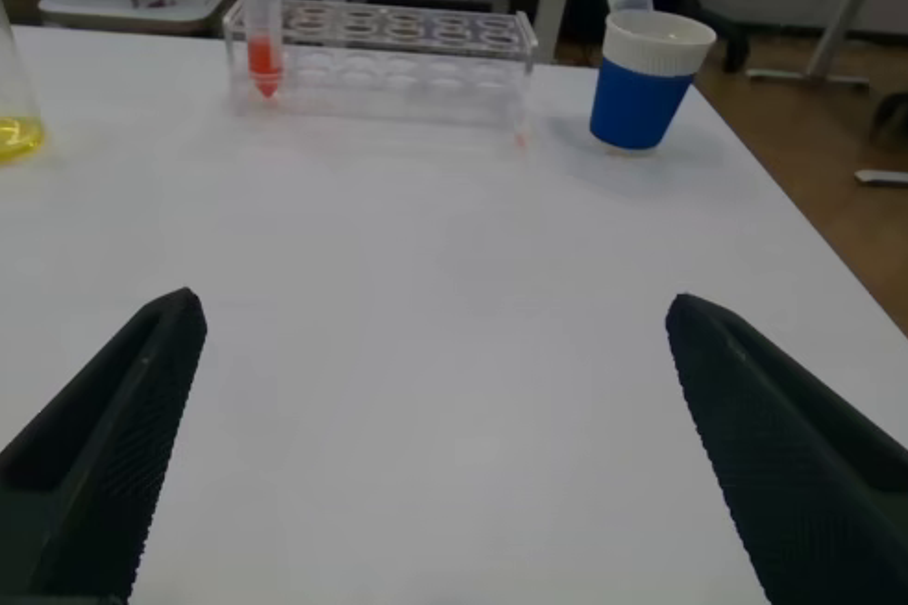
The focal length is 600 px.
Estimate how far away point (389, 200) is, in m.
0.42
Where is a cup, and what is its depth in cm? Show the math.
Location: (657, 43)
Edge pixels: (600, 73), (686, 87)
Size in the image = √((686 − 600)² + (87 − 73)²) = 87 px
Physical size ≈ 6.3 cm
Distance from the camera = focal length × physical size ÷ size in the image = 600 × 6.3 ÷ 87 = 43.4 cm
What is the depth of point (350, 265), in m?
0.37
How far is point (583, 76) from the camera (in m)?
0.61
